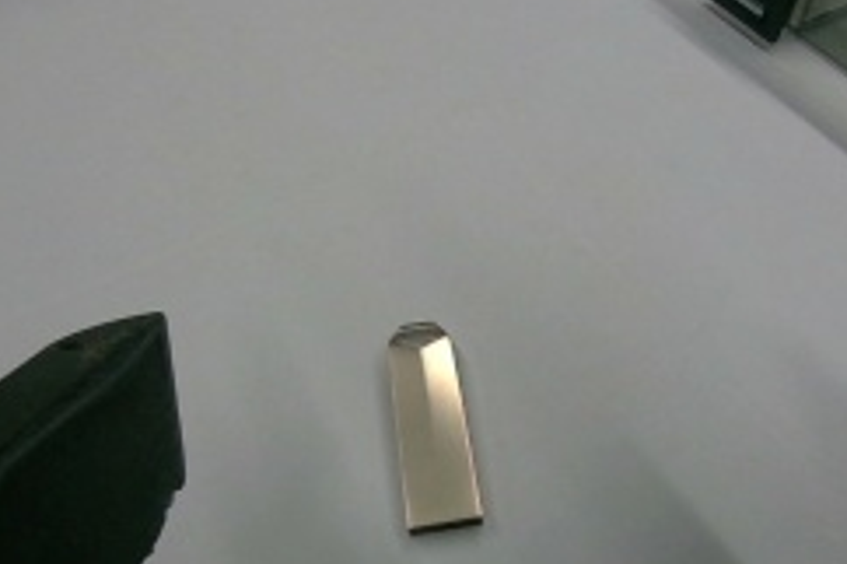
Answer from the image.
what depth is the stick at
In mm, please. A rough figure will do. Say it as you would aloud.
One hundred thirty-two millimetres.

Does the stick fit in 30 millimetres of space side to side? Answer yes or no.
Yes.

